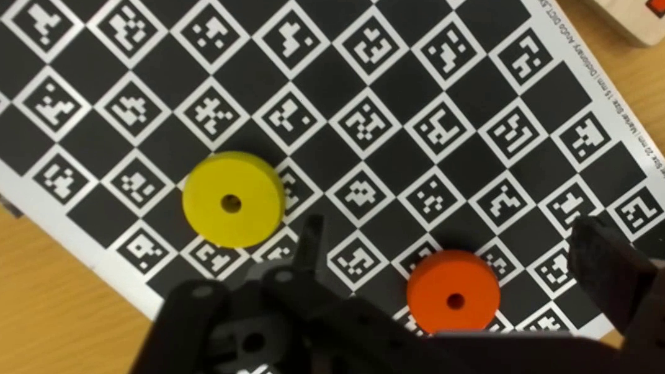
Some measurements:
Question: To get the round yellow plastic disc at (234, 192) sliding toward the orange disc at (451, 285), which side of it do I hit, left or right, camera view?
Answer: left

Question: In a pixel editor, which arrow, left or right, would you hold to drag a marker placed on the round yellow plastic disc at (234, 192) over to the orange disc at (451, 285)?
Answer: right

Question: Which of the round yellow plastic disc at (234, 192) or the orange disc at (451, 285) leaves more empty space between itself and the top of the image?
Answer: the orange disc

